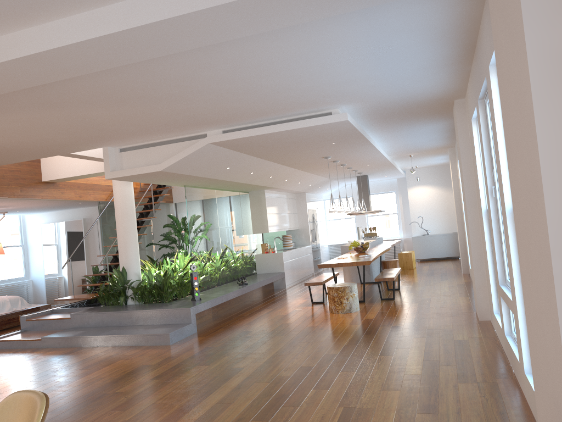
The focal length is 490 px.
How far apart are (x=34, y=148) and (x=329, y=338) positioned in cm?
446

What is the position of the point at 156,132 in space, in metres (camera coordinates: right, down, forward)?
(-1.56, -0.98, 6.13)

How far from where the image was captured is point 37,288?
12557 millimetres

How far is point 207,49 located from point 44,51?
3.56 feet

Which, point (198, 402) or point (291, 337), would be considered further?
point (291, 337)

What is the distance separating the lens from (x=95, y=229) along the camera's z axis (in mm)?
11997

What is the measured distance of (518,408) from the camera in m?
3.25

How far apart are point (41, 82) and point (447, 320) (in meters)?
5.16

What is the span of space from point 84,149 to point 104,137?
800 millimetres

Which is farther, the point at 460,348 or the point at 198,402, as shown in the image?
the point at 460,348

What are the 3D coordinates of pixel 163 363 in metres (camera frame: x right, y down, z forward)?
(-1.29, 1.68, 5.38)

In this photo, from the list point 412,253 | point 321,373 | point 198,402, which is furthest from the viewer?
point 412,253

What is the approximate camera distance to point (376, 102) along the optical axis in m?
5.70

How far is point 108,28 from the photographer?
2943mm

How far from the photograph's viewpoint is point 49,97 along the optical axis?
4.30 m

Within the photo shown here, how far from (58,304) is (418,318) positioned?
942cm

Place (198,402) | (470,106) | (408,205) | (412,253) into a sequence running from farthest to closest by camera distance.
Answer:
(408,205), (412,253), (470,106), (198,402)

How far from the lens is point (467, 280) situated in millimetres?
9348

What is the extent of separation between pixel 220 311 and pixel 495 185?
539 cm

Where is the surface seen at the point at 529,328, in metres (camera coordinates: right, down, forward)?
(1.03, 0.49, 2.02)

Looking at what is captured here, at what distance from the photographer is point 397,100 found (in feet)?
18.8

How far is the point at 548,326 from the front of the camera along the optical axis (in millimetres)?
1616

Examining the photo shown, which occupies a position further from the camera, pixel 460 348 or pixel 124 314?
pixel 124 314
